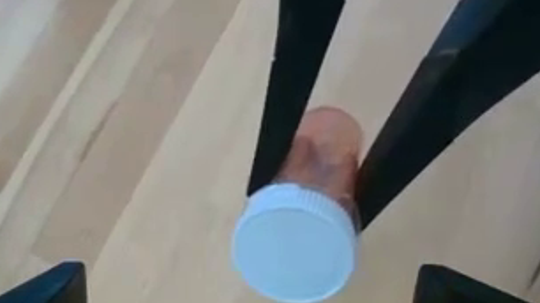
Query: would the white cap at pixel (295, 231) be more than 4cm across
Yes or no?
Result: no
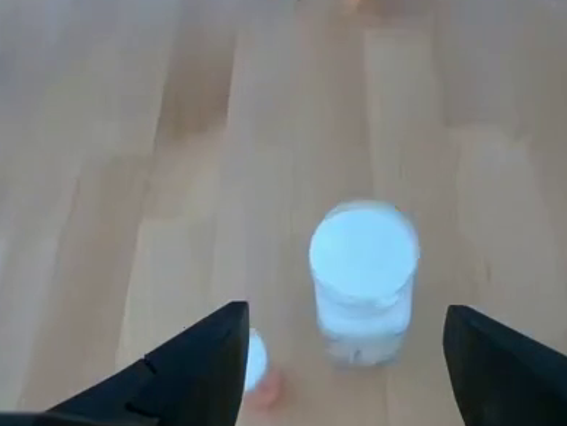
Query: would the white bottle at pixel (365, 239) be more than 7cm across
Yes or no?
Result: no
